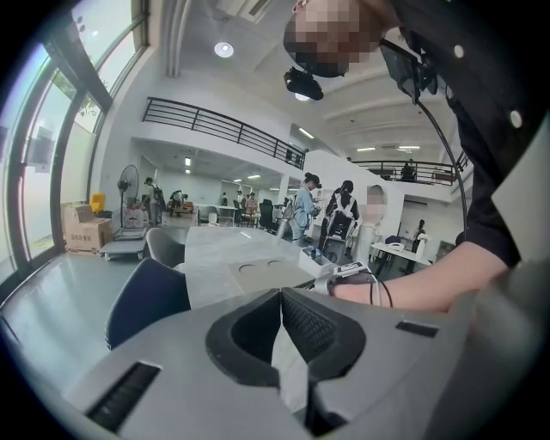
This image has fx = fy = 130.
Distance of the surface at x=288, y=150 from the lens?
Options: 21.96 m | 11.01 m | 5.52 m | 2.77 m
5.52 m
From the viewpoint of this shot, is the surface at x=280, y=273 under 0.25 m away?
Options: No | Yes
No
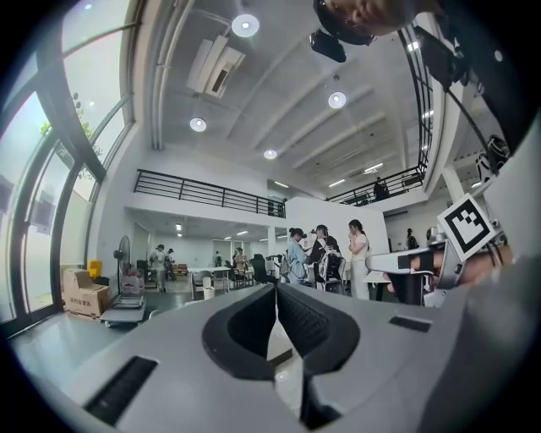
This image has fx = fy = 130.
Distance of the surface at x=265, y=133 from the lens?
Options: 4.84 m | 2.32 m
4.84 m
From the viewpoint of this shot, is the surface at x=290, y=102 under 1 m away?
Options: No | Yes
No
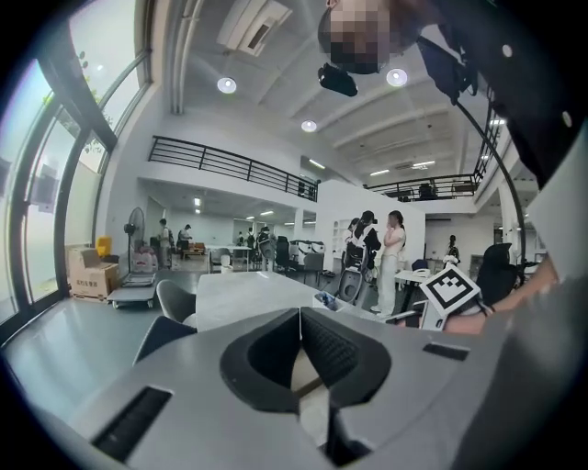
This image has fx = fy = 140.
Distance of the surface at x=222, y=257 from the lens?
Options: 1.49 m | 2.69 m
2.69 m
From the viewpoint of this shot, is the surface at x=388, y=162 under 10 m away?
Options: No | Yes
Yes
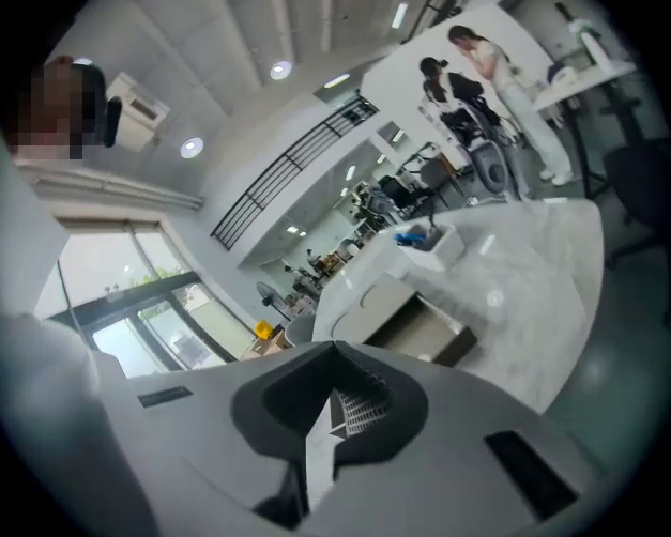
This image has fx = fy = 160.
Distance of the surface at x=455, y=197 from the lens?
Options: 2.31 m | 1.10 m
2.31 m
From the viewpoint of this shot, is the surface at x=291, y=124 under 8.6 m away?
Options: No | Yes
Yes
